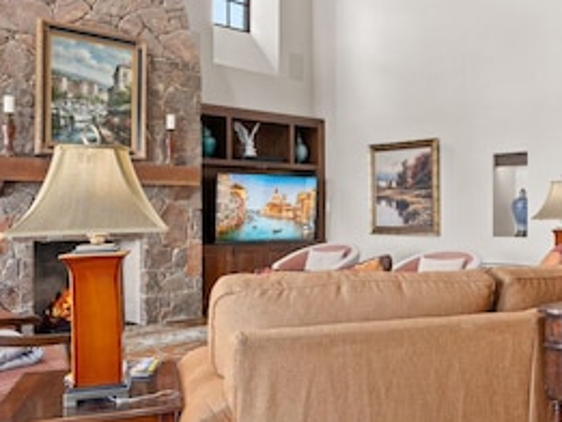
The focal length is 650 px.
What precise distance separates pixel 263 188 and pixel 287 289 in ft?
21.0

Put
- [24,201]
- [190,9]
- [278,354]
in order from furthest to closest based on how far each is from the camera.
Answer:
[190,9] → [24,201] → [278,354]

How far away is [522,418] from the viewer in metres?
1.99

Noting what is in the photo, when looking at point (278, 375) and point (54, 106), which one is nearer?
point (278, 375)

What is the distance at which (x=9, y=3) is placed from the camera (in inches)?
253

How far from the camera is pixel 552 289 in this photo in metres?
2.19

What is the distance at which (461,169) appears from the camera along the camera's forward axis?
730cm

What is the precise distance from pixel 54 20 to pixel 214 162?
89.5 inches

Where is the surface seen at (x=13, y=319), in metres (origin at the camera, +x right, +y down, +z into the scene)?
(-1.33, 0.57, 3.74)

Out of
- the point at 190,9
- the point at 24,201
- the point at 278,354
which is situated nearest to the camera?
the point at 278,354

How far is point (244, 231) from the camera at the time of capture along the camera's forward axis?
817cm

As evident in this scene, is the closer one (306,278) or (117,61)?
(306,278)

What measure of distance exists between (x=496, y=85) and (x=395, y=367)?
5728 millimetres

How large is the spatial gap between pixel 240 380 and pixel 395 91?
6747mm

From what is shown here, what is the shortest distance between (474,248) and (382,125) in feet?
6.83

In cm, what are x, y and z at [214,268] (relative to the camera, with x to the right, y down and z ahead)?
(-72, 67, 794)

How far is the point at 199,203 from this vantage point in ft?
24.8

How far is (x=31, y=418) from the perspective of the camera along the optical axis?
1.89m

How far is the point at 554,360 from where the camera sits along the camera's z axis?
76.9 inches

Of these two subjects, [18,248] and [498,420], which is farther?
[18,248]

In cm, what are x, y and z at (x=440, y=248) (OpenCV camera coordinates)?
(193, 45, 756)

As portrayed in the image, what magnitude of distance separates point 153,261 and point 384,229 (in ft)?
9.22

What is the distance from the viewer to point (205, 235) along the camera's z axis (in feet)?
26.6
